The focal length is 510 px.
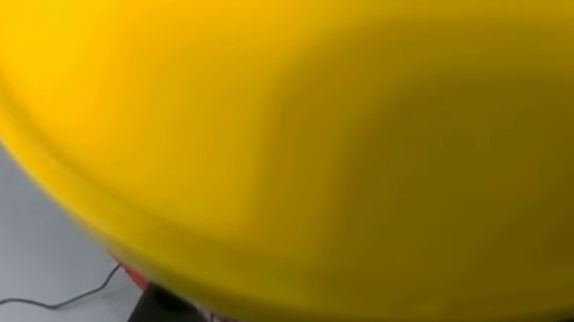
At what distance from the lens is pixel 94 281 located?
4.185 ft

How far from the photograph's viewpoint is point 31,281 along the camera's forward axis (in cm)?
129.7

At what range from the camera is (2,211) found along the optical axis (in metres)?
1.409

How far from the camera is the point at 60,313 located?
1.245 meters

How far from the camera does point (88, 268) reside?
50.97 inches

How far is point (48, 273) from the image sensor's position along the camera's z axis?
130.1 cm

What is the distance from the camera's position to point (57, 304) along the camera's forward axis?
1254 mm
